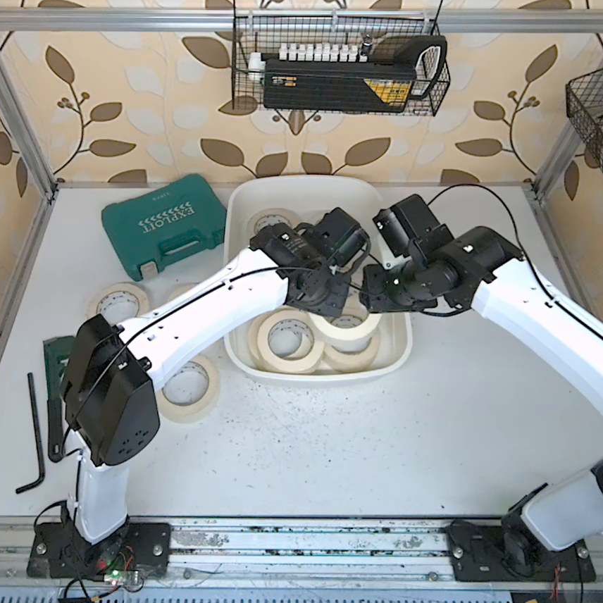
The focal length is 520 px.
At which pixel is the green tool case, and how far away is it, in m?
(151, 229), 1.085 m
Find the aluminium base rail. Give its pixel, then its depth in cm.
(222, 568), 74.3 cm
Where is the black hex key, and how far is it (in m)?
(41, 470), 0.822 m
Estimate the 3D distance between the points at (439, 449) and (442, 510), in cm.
9.0
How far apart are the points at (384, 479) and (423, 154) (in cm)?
71.0
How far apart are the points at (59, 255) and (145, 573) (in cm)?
64.3
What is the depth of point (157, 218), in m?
1.104
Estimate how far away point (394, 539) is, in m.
0.768
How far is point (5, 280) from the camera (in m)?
1.112
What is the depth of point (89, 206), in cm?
120.9
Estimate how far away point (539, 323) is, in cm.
49.3
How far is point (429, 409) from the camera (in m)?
0.906
